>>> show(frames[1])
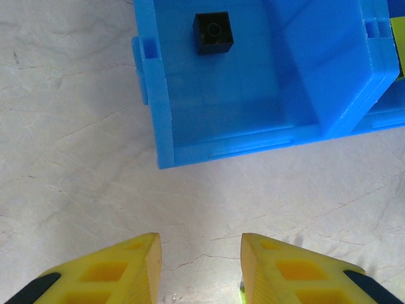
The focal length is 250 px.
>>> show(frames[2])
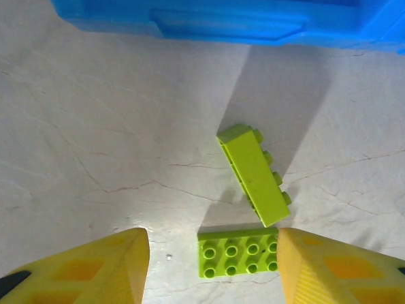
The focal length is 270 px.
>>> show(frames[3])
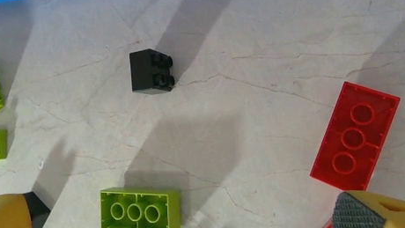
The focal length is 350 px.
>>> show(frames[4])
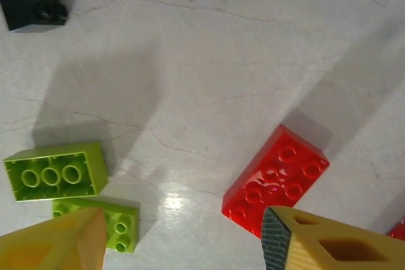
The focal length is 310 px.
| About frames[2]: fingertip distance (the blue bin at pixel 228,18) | 0.098 metres |
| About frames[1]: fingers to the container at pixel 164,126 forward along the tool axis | 0.074 metres |
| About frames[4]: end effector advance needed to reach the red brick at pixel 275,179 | 0.071 metres |
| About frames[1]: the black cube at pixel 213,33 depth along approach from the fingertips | 0.193 metres |
